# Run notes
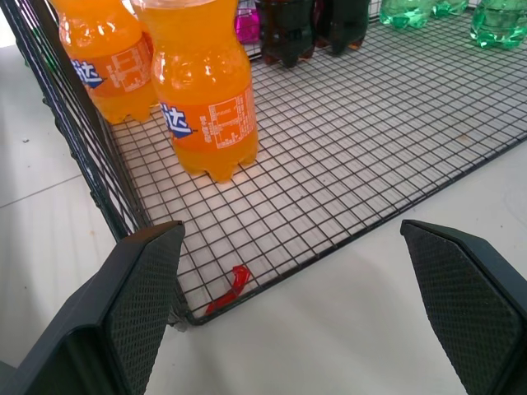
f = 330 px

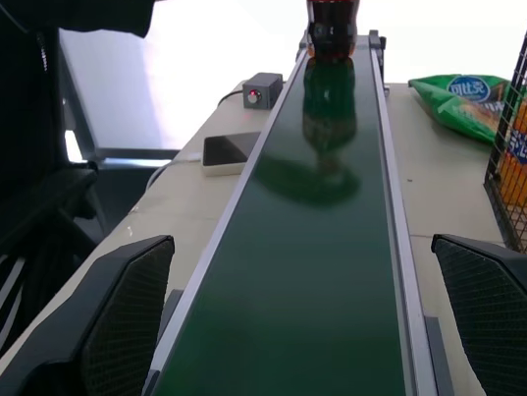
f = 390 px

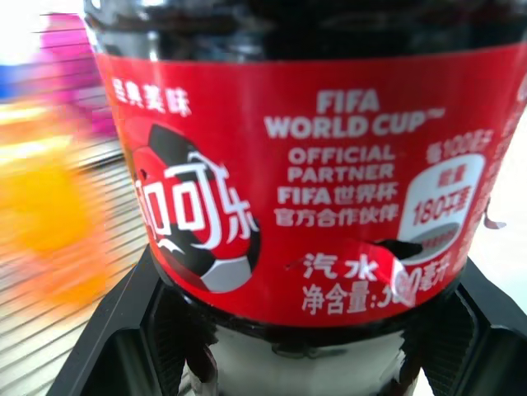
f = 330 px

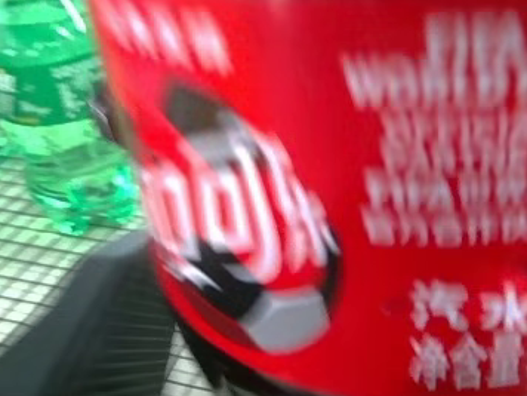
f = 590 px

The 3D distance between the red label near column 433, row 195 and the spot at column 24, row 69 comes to 271 mm.
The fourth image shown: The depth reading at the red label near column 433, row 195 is 43 mm.
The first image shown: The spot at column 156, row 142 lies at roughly 287 mm from the camera.
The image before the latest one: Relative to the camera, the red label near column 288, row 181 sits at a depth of 43 mm.
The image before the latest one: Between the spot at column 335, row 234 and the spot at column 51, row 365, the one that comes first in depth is the spot at column 335, row 234.
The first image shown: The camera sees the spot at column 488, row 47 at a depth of 350 mm.
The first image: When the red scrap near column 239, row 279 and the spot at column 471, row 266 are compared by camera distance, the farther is the red scrap near column 239, row 279.
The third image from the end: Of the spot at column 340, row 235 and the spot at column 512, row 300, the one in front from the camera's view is the spot at column 512, row 300.
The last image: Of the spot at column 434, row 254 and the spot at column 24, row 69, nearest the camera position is the spot at column 434, row 254.
